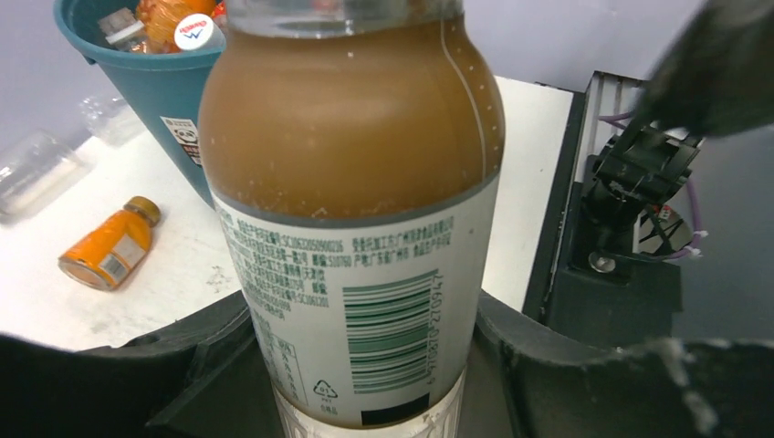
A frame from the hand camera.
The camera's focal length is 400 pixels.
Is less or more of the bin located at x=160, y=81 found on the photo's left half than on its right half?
More
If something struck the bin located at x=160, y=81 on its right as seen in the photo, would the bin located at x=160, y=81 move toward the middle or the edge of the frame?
The edge
